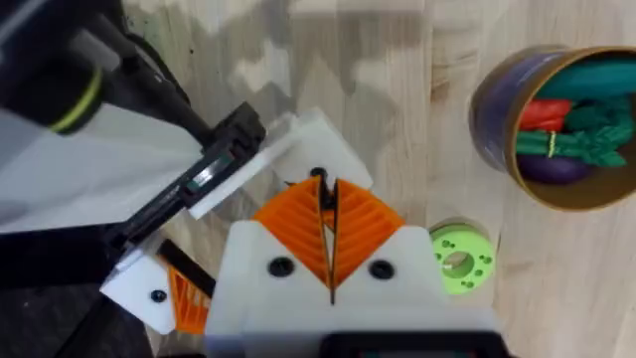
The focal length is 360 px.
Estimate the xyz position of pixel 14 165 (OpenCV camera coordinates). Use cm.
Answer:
(-8.9, -0.2, 10.4)

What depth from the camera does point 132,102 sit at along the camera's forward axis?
174mm

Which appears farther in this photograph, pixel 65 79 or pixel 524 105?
pixel 524 105

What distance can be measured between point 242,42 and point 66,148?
26.2 cm

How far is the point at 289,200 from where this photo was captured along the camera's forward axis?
17.6cm

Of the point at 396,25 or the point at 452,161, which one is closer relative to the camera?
the point at 396,25

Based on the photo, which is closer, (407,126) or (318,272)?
(318,272)

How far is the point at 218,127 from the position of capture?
205 millimetres

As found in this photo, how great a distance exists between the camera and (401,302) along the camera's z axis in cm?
12.5

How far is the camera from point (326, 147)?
200mm

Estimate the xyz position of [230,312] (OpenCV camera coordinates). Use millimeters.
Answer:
(-31, 47, 122)

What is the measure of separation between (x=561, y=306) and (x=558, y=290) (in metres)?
0.03

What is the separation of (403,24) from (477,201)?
213 mm

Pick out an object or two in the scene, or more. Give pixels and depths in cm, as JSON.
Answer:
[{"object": "bucket", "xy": [497, 119], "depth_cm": 31.6}, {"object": "holder", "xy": [318, 144], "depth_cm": 19.8}]

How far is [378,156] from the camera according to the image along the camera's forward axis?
1.290 ft

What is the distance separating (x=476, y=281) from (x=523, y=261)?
70mm

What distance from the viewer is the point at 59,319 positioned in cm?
163.2

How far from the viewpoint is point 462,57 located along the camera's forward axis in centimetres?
35.9
